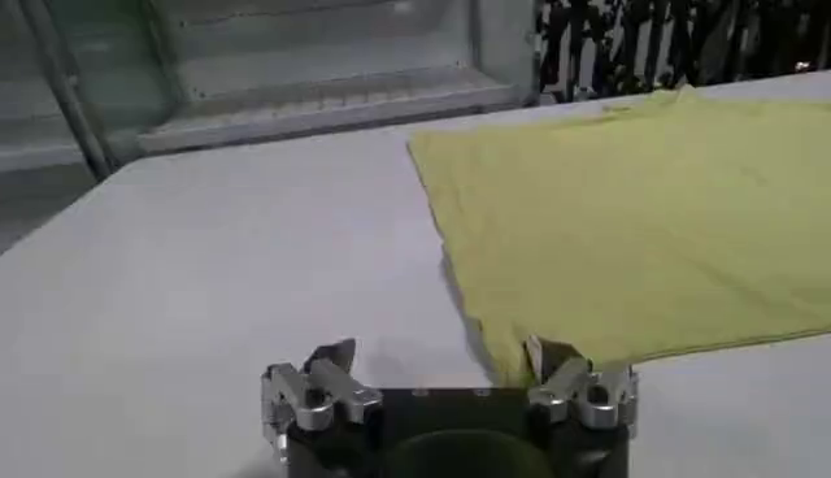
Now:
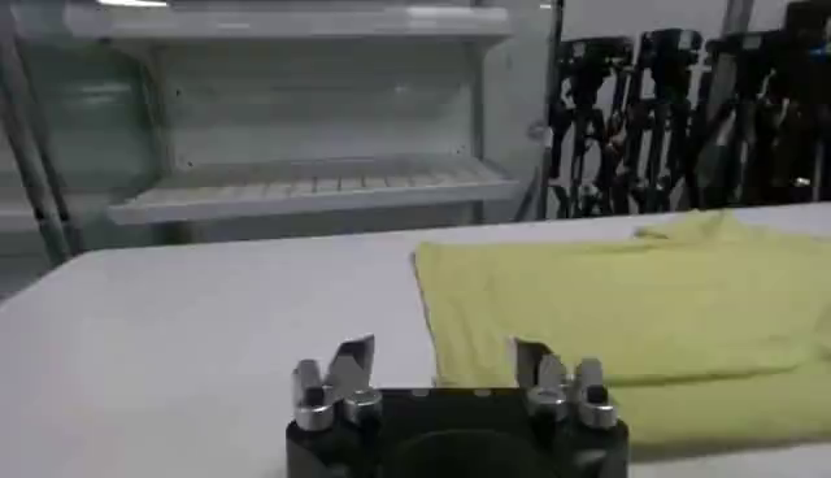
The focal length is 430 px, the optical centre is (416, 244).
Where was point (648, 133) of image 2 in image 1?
[646, 26]
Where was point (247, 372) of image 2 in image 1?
[281, 219]
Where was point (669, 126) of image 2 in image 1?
[669, 18]
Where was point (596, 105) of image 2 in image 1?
[591, 3]
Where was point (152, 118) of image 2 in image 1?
[162, 55]
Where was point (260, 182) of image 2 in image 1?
[270, 105]
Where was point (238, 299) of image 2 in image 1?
[266, 180]
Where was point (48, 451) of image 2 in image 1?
[156, 264]
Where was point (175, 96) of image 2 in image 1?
[180, 27]
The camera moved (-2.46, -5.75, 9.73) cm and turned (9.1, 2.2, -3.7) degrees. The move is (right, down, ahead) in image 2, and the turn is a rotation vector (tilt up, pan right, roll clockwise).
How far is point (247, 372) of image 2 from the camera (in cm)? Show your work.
Same point in image 1: (281, 219)
Lens distortion: small
Corrected for the turn = (281, 219) rotated by (-9.1, -2.2, 3.7) degrees = (262, 278)
Shift in y = 278 - 372 = -94 px
Pixels from centre = 278 - 244 = 34 px
Depth = (focal length * move down - pixels from centre * move ahead) / shift = (430 * (-5.75) - 34 * 9.73) / (-94) = (-2472.5 - 330.82) / (-94) = -2803.32 / (-94) = 29.8 cm
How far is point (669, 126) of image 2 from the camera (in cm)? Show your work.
Same point in image 1: (669, 18)
Lens distortion: small
Corrected for the turn = (669, 18) rotated by (-9.1, -2.2, 3.7) degrees = (643, 117)
Shift in x = 643 - 669 = -26 px
Pixels from centre = 643 - 416 = 227 px
Depth = (focal length * move right - pixels from centre * move ahead) / shift = (430 * (-2.46) - 227 * 9.73) / (-26) = (-1057.8 - 2208.71) / (-26) = -3266.51 / (-26) = 125.6 cm
